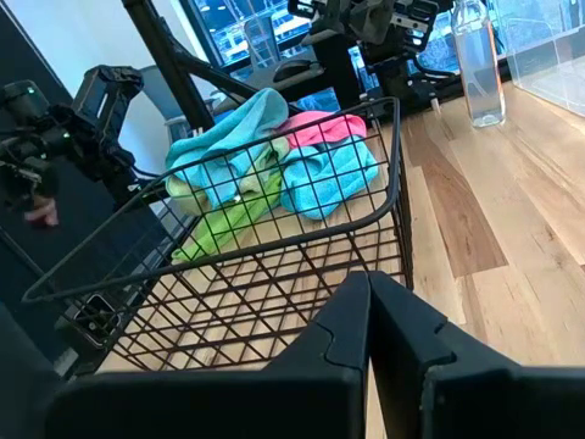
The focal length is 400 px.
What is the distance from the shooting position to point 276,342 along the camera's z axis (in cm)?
33.8

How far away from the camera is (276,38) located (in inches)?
134.35

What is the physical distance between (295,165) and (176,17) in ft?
11.528

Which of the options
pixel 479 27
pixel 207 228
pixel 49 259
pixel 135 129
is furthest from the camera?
pixel 135 129

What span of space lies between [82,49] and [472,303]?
355.9 cm

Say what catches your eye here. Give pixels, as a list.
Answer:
- clear bottle [479,62]

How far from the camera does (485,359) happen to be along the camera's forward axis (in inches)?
2.28

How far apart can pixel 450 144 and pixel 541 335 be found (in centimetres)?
34.3

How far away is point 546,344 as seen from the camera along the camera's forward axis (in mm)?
229

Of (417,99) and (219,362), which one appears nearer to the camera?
(219,362)

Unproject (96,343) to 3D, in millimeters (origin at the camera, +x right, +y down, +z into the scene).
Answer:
(-201, 128, 430)

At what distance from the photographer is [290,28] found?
3.512 meters

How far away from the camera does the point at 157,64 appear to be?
2.352 ft

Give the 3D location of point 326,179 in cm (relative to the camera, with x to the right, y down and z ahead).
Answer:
(4.3, -4.9, 49.0)

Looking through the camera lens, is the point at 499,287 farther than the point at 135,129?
No

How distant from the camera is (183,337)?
402mm

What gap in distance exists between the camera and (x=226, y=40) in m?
3.631

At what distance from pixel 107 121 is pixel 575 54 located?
814 millimetres
